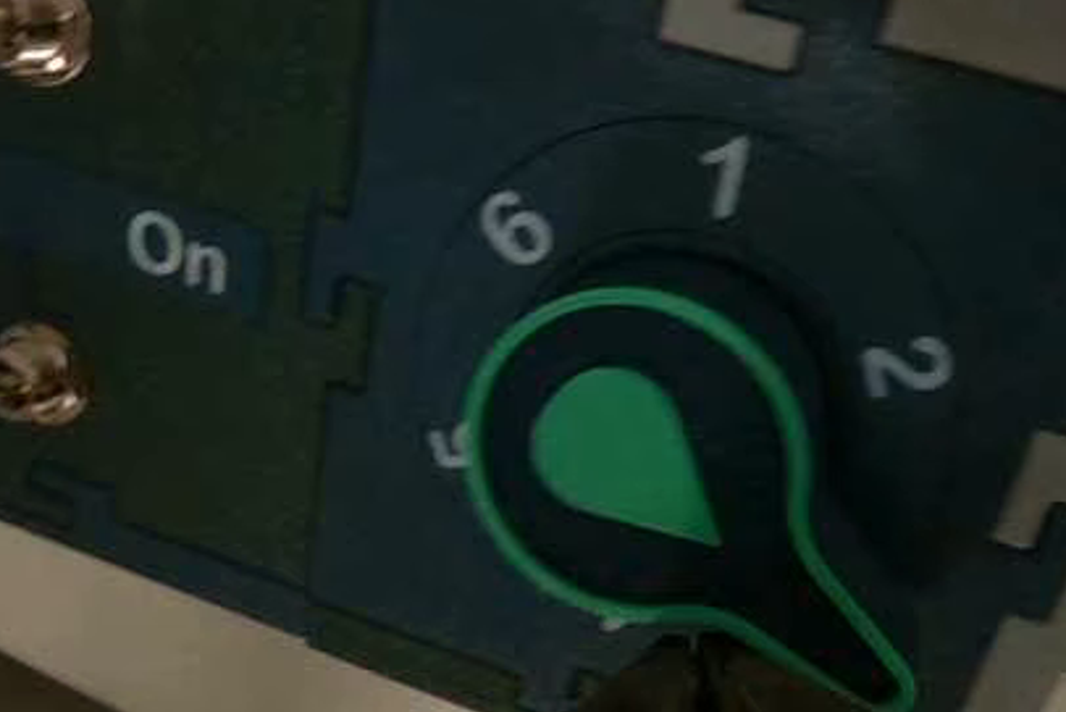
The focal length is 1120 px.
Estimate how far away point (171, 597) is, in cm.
30.5
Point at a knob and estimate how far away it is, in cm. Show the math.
Location: (631, 463)
Edges: (527, 580), (820, 463)
Size in the image = √((820 − 527)² + (580 − 463)²) = 315 px
Physical size ≈ 3.9 cm
Distance from the camera = focal length × physical size / size in the image = 1120 × 3.9 / 315 = 13.9 cm
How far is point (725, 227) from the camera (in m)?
0.136
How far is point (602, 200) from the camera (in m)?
0.139
